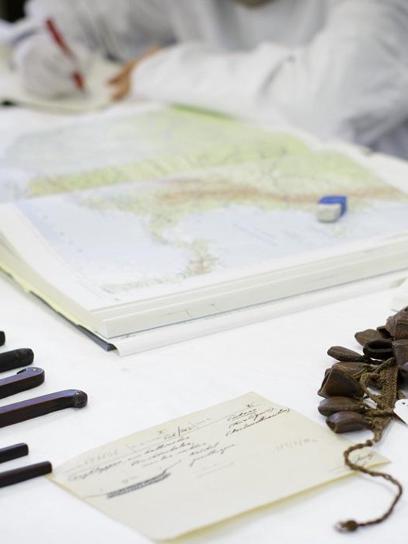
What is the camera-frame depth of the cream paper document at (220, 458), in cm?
64.9
